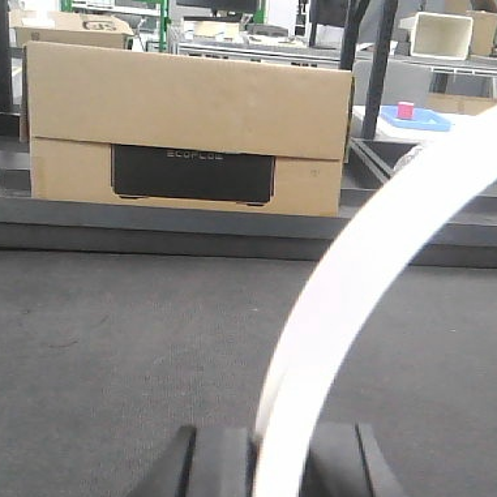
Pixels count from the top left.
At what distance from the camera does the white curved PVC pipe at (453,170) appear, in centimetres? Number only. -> 9.0
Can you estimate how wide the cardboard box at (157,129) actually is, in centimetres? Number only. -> 22.3
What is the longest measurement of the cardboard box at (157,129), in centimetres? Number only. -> 46.8
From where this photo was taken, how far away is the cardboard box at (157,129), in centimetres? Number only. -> 96.6
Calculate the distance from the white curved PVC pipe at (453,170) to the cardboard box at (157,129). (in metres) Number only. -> 0.921
